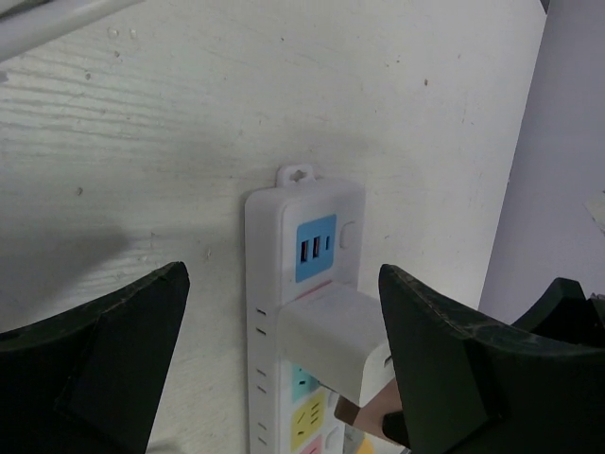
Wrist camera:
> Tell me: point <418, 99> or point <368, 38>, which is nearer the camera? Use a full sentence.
Of the two, point <418, 99> and point <368, 38>, the one nearest the camera is point <368, 38>.
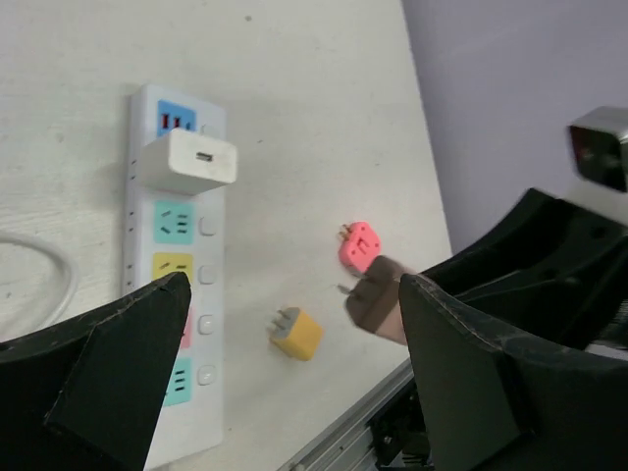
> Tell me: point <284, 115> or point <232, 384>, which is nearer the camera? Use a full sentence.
Of the two, point <284, 115> and point <232, 384>, the one nearest the camera is point <232, 384>.
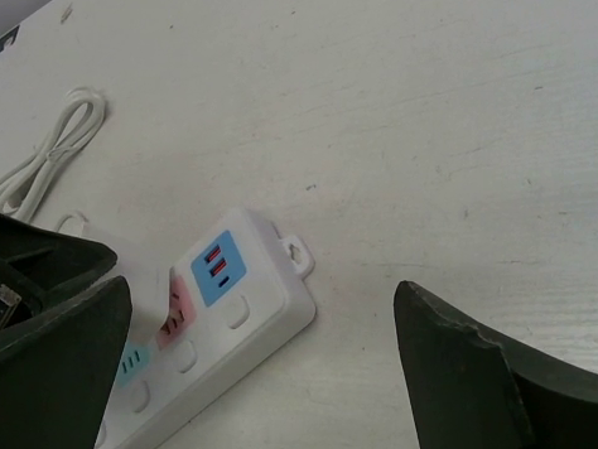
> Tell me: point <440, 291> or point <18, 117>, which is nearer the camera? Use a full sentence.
Of the two, point <440, 291> and point <18, 117>, the one nearest the camera is point <440, 291>.
